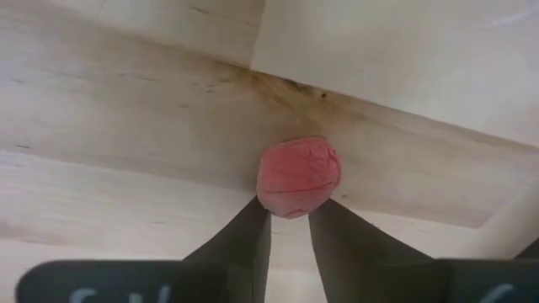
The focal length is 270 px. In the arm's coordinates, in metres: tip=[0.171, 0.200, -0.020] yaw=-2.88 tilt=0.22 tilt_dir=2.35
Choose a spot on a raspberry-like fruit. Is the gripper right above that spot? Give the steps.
Raspberry-like fruit: at (298, 178)
Where the gripper would land: (293, 199)
Error right in the picture ≈ -0.004 m
Error up in the picture ≈ 0.027 m
Picture right, in the arm's axes = (cos(yaw), sin(yaw)) = (cos(-2.88), sin(-2.88)) = (-0.966, -0.259)
Picture up, in the arm's axes = (-sin(yaw), cos(yaw)) = (0.259, -0.966)
Move = error right × picture right + error up × picture up = -0.004 × (-0.966, -0.259) + 0.027 × (0.259, -0.966) = (0.011, -0.025) m
Goal = tip + move = (0.171, 0.200) + (0.011, -0.025) = (0.182, 0.175) m
Length of the move = √(0.011² + (-0.025)²) = 0.027 m
Lined up (within 0.02 m)? 0.027 ≥ 0.02, so no
